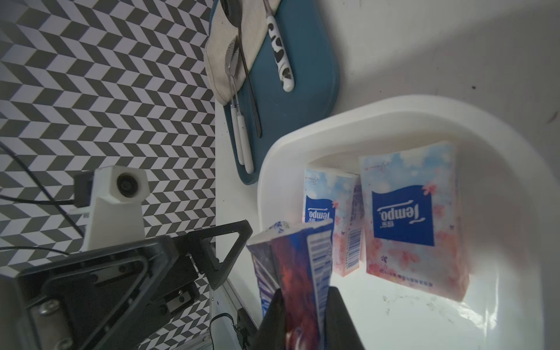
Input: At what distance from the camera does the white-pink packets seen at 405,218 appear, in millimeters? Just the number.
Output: 106
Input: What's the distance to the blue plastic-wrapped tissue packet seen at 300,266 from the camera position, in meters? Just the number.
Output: 0.072
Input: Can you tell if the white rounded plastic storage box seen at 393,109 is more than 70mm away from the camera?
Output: yes
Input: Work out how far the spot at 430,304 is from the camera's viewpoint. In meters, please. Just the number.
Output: 0.128
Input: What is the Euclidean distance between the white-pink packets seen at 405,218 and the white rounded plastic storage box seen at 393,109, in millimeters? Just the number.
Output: 54
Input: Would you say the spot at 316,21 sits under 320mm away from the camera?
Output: yes
